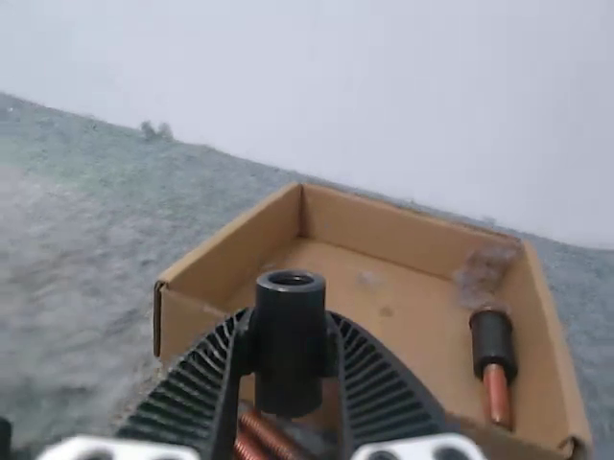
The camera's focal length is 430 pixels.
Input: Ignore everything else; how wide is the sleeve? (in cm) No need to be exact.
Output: approx. 2 centimetres
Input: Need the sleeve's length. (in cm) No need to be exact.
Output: approx. 4 centimetres
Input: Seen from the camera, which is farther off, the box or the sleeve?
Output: the box
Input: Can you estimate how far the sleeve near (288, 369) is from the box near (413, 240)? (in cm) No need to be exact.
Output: approx. 22 centimetres
